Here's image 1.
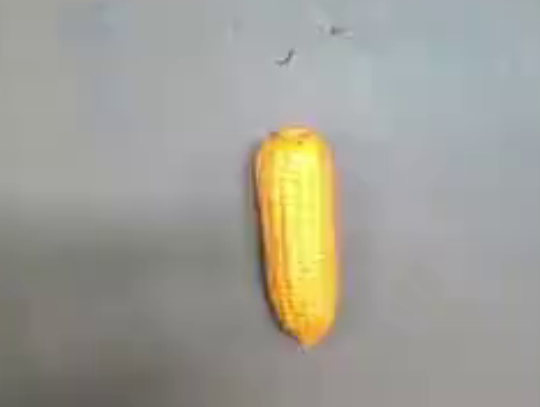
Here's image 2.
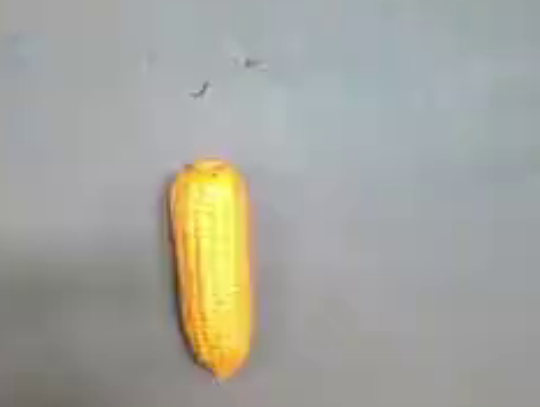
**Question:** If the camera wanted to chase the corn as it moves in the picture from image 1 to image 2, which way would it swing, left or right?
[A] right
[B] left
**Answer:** B

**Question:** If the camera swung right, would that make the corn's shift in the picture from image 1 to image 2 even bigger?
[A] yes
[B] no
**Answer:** A

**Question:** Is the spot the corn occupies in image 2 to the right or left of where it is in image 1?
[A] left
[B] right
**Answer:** A

